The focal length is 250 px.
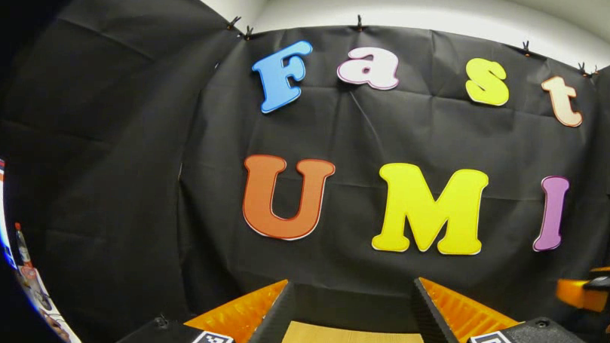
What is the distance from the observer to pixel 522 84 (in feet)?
1.844

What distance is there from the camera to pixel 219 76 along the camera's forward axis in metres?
0.905

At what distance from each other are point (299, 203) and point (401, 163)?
330mm

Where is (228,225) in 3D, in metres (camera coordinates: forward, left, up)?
(0.755, 0.261, -0.197)

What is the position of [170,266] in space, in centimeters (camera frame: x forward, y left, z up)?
(70.3, 50.5, -36.2)

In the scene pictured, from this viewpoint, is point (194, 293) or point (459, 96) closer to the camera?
point (459, 96)

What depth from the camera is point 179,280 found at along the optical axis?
72.0 centimetres

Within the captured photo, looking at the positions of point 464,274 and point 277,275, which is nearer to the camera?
point 464,274

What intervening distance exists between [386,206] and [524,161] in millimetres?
491

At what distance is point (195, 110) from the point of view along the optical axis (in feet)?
2.817

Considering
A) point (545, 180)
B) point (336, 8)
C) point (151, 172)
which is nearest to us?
point (545, 180)

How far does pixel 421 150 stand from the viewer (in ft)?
2.106

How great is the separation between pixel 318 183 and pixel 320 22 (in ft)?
3.124

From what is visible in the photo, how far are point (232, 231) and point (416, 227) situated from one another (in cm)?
57.4

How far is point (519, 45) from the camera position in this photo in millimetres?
634

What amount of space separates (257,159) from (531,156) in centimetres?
91.3

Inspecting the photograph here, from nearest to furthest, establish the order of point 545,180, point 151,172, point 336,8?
point 545,180, point 151,172, point 336,8

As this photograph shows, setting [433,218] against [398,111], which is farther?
[398,111]

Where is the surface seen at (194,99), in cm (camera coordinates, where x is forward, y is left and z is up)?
(84.7, 45.2, 32.0)

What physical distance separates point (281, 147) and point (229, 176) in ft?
0.683

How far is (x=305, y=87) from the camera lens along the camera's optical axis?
32.26 inches

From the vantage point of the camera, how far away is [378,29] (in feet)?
2.617

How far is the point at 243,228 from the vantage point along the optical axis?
2.457 ft
